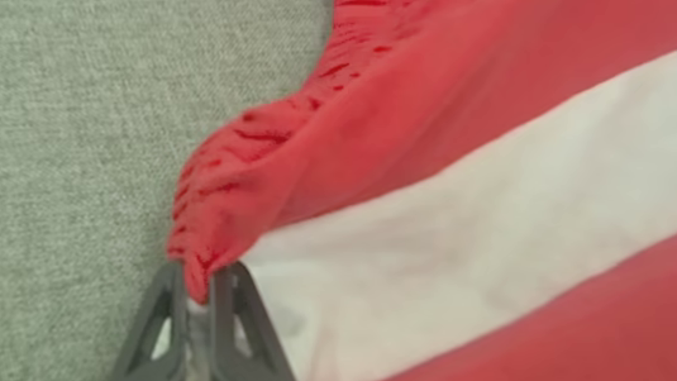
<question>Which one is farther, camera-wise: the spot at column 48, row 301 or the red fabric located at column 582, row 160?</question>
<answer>The red fabric located at column 582, row 160 is the more distant one.</answer>
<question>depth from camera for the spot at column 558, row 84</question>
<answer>It's about 0.16 m away.</answer>
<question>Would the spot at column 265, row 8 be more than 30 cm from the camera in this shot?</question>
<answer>no</answer>
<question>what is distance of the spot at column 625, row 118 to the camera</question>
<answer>I'd estimate 0.17 m.</answer>
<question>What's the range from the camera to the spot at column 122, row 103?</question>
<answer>About 0.13 m.</answer>
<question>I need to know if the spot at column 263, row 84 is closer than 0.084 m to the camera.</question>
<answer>no</answer>
